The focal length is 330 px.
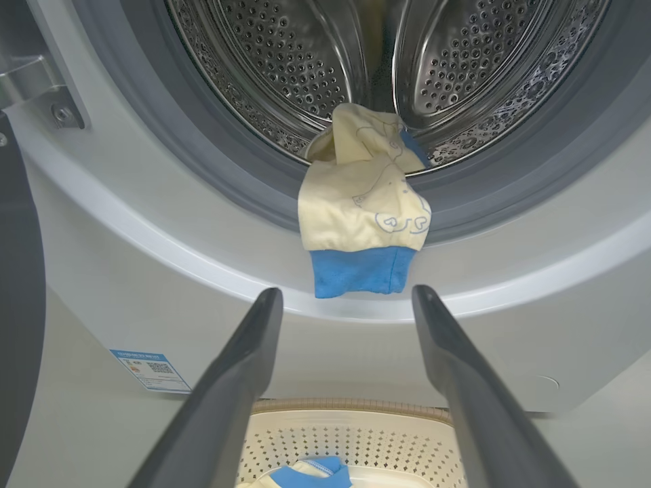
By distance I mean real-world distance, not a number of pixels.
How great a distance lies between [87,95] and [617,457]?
2.434 ft

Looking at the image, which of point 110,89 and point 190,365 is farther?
point 190,365

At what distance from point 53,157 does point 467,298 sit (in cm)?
30.6

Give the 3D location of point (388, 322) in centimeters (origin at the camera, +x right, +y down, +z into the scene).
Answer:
(5.4, 6.8, 27.8)

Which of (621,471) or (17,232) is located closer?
(17,232)

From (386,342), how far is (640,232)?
201mm

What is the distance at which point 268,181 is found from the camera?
0.24 metres

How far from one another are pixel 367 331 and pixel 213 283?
13.6cm

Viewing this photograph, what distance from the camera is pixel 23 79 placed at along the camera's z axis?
7.14 inches

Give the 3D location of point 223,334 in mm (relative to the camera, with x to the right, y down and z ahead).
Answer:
(-98, 87, 318)

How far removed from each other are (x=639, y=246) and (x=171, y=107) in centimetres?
29.1

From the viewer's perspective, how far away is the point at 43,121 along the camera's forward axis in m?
0.21

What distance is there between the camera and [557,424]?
1.494 ft

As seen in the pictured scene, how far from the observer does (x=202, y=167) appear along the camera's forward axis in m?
0.22

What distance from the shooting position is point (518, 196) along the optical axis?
0.644ft

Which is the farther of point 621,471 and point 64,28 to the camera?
point 621,471

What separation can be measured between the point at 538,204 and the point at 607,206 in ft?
0.12

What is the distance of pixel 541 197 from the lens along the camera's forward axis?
0.19 meters

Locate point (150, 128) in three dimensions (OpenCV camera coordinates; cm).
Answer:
(-10.6, -7.1, 20.8)

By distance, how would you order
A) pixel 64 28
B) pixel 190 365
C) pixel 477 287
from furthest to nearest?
1. pixel 190 365
2. pixel 477 287
3. pixel 64 28

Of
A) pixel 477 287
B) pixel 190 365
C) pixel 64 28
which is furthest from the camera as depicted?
pixel 190 365

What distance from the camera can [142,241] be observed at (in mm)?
257

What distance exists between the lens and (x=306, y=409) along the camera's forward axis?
0.32 metres
